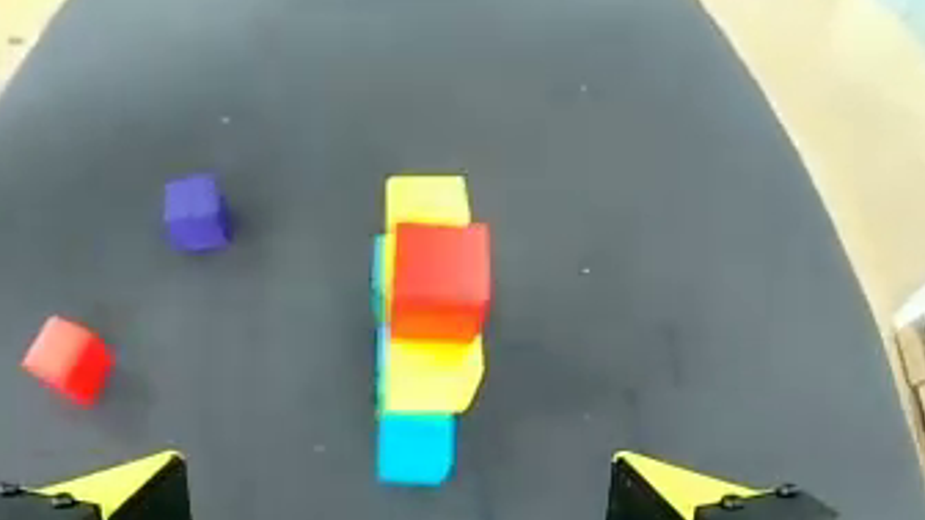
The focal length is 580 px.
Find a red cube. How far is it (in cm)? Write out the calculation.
Pixel: (441, 284)
Edge pixels: (439, 226), (439, 339)
Apparent size = 339 - 226 = 113 px
Real size ≈ 3.6 cm
Distance from the camera = focal length * real size / apparent size = 580 * 3.6 / 113 = 18.5 cm
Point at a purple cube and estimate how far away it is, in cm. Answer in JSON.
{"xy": [196, 221], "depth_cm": 29.9}
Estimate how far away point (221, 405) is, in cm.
26.7
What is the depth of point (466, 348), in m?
0.195
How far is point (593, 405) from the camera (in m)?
0.280
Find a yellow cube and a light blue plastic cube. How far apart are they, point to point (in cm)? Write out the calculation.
Yellow cube: pixel (411, 196), depth ≈ 23.2 cm
Light blue plastic cube: pixel (417, 444), depth ≈ 23.2 cm
Gap across the image ≈ 10.1 cm
Depth gap = 23.2 - 23.2 = 0.0 cm
Straight-line distance = sqrt(gap across the image^2 + depth gap^2) = sqrt(10.1^2 + 0.0^2) = 10.1 cm
